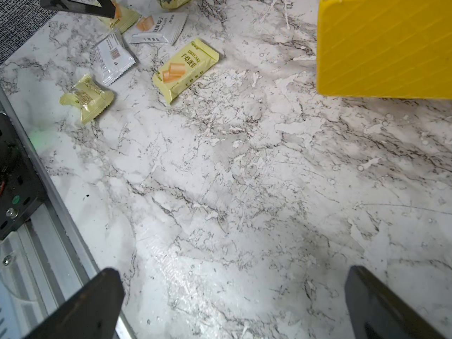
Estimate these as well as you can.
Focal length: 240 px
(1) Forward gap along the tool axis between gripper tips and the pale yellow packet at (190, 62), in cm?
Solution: It's 25.5 cm.
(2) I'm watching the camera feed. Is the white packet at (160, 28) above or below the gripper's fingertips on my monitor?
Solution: The white packet at (160, 28) appears above the gripper's fingertips in the photo.
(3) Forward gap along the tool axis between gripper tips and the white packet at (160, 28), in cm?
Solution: It's 35.2 cm.
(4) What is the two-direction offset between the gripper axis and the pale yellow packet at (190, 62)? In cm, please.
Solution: Move 5.6 cm left and 4.4 cm up.
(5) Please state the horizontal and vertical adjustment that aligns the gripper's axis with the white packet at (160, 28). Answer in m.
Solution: Go 0.117 m left and 0.078 m up.
